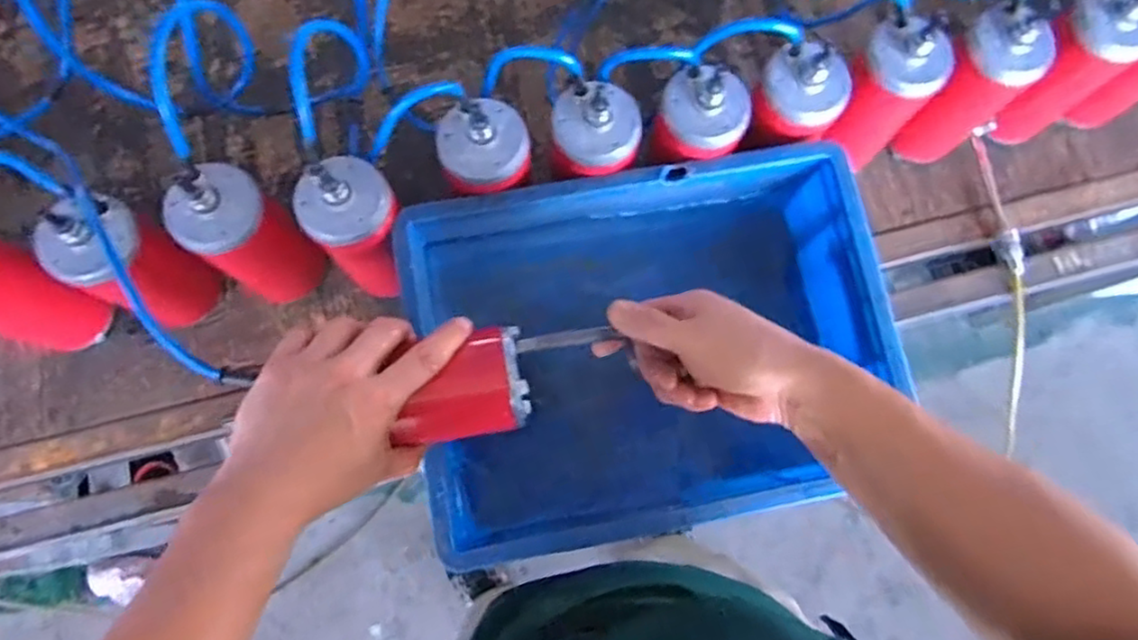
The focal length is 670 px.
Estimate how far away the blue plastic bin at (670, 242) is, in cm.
60.4
